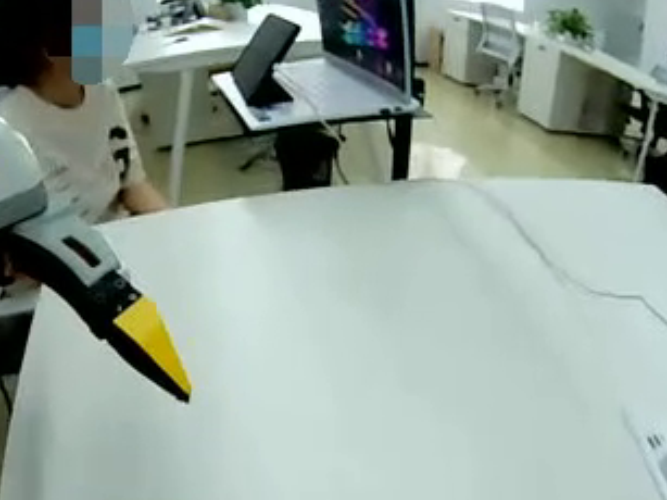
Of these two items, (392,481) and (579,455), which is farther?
(579,455)

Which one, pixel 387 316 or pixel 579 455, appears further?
pixel 387 316

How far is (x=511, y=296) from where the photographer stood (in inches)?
19.92

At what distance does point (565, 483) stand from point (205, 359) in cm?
34.2

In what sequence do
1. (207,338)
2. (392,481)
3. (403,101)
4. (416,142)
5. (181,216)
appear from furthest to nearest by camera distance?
1. (416,142)
2. (403,101)
3. (181,216)
4. (207,338)
5. (392,481)

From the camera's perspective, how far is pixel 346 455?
0.330 meters

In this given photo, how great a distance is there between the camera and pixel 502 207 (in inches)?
26.55

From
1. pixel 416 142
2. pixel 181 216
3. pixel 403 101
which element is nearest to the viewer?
pixel 181 216

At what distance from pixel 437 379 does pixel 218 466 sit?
0.682 feet

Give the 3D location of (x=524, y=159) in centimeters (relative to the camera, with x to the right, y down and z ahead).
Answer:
(127.7, -63.3, 284.5)

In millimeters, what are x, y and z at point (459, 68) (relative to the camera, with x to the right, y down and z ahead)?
(1259, -1733, 4056)

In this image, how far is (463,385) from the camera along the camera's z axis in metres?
0.397

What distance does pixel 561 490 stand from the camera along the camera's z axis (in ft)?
1.032

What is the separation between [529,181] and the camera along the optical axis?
0.768m

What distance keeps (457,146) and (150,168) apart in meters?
1.869

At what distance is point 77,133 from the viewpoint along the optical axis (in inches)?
29.48

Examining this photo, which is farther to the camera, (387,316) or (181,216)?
(181,216)

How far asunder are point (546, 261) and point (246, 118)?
452mm

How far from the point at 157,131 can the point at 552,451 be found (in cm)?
277.9

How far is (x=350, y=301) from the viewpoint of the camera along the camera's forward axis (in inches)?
18.79

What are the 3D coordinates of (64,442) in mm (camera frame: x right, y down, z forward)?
(-220, 155, 309)

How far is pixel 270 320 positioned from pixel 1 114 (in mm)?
592

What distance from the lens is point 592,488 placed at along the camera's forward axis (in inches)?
12.45
